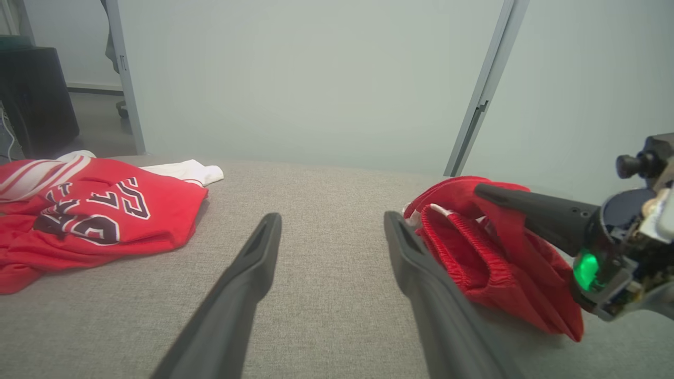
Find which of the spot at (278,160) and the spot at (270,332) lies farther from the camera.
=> the spot at (278,160)
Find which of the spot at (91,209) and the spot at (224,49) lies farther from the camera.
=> the spot at (224,49)
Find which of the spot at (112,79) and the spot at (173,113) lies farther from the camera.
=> the spot at (112,79)
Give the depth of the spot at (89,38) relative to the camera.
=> 2.100 m
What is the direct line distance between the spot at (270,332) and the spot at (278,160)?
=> 0.662 m
